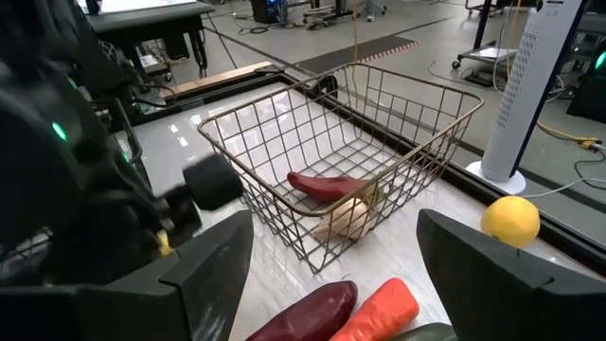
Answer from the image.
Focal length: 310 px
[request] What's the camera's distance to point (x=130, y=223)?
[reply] About 0.192 m
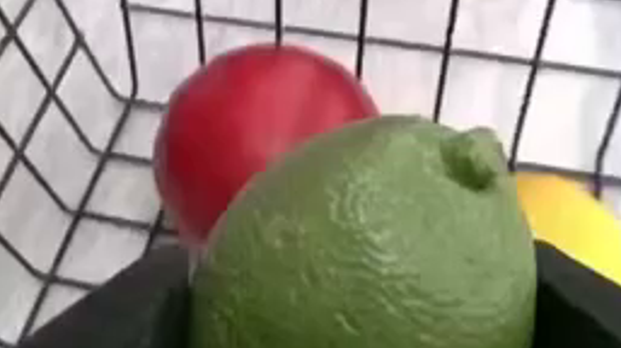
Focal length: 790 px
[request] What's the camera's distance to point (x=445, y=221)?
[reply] About 0.089 m
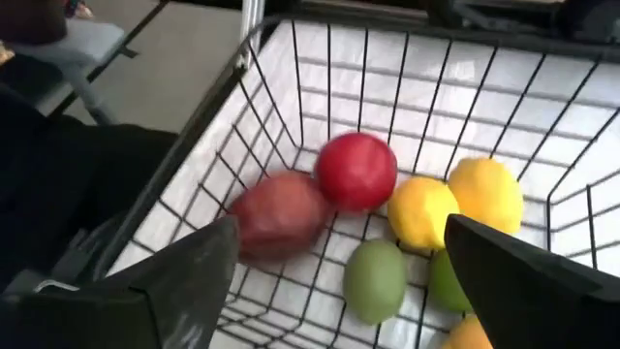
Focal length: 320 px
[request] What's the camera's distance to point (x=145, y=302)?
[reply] About 0.058 m
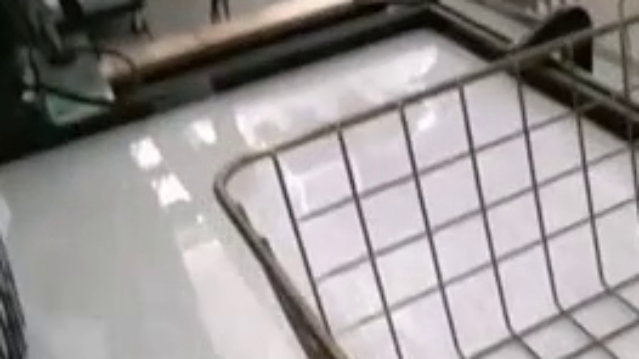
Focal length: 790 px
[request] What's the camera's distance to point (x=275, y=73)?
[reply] About 0.721 m
